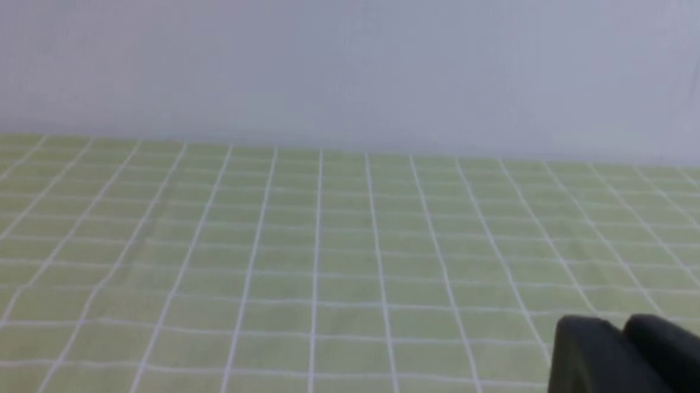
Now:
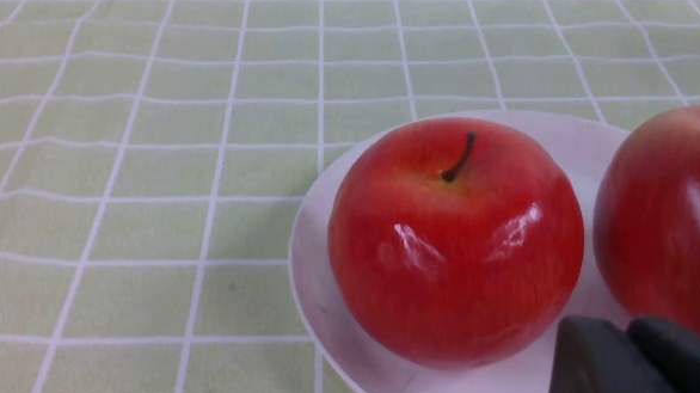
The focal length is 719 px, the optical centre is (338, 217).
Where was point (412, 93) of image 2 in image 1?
[395, 371]
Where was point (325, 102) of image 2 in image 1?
[315, 375]
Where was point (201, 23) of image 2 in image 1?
[206, 292]
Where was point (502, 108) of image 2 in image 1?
out of view
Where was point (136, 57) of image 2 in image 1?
[144, 324]
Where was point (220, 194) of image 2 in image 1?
out of view
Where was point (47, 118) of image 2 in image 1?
[55, 383]
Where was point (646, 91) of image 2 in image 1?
hidden
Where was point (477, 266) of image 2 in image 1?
out of view
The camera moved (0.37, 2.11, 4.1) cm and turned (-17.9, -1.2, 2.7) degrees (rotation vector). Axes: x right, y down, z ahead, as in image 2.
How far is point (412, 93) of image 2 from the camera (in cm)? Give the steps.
Same point in image 1: (395, 371)
Lens distortion: small
Corrected for the turn = (395, 371) rotated by (17.9, 1.2, -2.7) degrees = (411, 141)
Disparity in y = 141 − 93 = 48 px
Pixels from centre = 141 − 217 = -76 px
Depth = (focal length × move down − pixels from centre × move ahead) / disparity = (719 × 2.11 − (-76) × 4.1) / 48 = (1517.09 − (-311.6)) / 48 = 1828.69 / 48 = 38.1 cm
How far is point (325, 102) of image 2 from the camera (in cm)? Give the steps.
Same point in image 1: (315, 375)
Lens distortion: small
Corrected for the turn = (315, 375) rotated by (17.9, 1.2, -2.7) degrees = (333, 148)
Disparity in y = 148 − 102 = 46 px
Pixels from centre = 148 − 217 = -69 px
Depth = (focal length × move down − pixels from centre × move ahead) / disparity = (719 × 2.11 − (-69) × 4.1) / 46 = (1517.09 − (-282.9)) / 46 = 1799.99 / 46 = 39.1 cm
